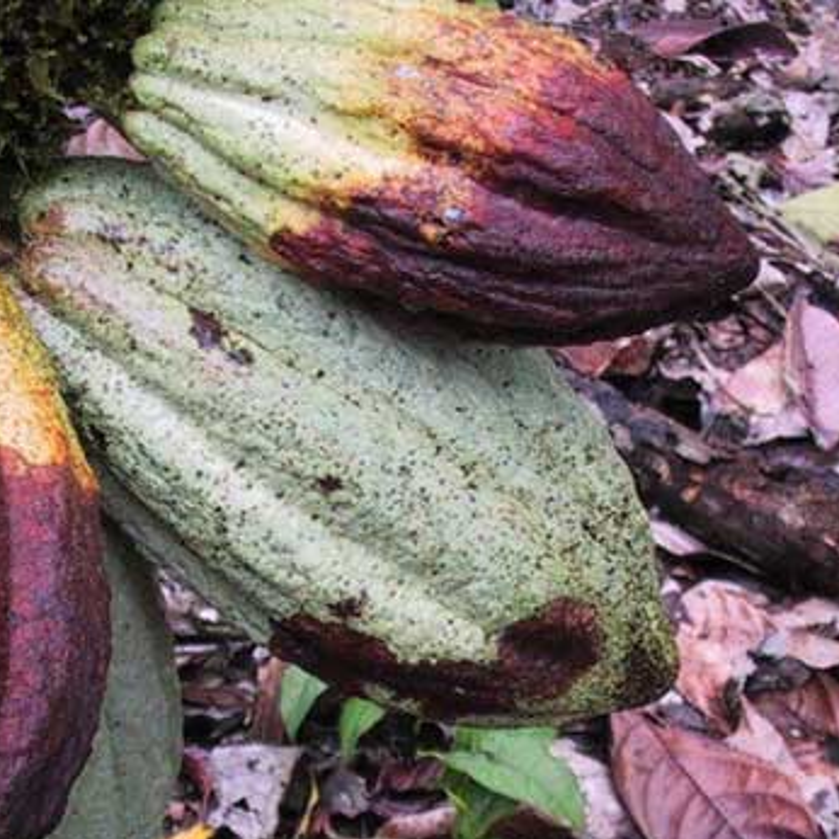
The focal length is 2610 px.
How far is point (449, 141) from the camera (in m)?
0.631
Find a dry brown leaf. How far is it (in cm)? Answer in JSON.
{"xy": [723, 823], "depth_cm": 91.9}
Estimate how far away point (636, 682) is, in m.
0.696
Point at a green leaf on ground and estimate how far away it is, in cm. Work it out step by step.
Location: (520, 769)
Edge pixels: (454, 735), (583, 803)
Apparent size = √((583 − 454)² + (803 − 735)²) = 146 px
Real size ≈ 5.0 cm
Distance from the camera = focal length × real size ÷ apparent size = 2610 × 5.0 ÷ 146 = 89.4 cm
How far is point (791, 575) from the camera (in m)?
0.998
